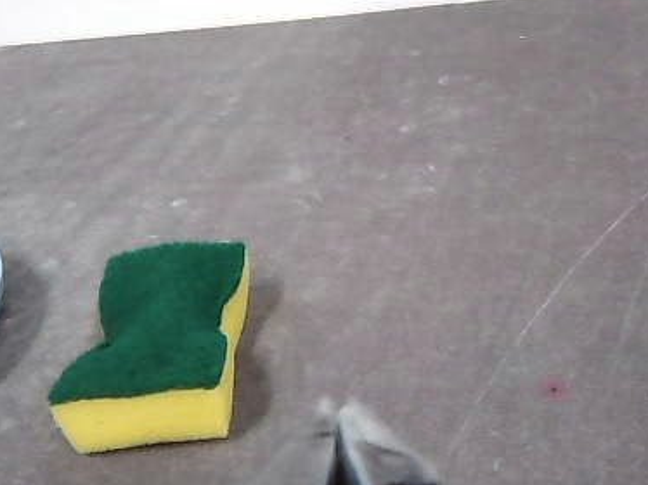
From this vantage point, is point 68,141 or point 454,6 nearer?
point 68,141

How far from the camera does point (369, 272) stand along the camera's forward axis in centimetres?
38.7

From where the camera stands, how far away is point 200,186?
0.502 meters

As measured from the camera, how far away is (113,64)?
2.478ft

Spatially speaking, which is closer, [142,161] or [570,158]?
[570,158]

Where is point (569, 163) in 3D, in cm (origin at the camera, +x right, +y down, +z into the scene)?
(14.1, -4.5, 44.9)

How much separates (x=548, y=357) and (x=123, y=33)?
65.6 cm

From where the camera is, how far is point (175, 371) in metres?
0.292

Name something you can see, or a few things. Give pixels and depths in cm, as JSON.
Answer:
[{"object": "sponge", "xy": [156, 349], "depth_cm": 30.5}]

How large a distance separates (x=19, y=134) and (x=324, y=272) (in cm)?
35.6

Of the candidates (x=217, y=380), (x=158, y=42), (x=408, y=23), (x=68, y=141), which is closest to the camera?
(x=217, y=380)

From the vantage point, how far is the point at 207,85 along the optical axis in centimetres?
66.5

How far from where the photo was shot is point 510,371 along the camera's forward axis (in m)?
0.311

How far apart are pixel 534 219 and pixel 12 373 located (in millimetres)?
266

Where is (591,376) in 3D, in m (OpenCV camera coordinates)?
(0.104, 0.052, 0.300)

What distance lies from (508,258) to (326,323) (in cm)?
9.5

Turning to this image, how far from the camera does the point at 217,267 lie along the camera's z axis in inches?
13.92

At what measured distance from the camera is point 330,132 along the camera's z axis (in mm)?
542
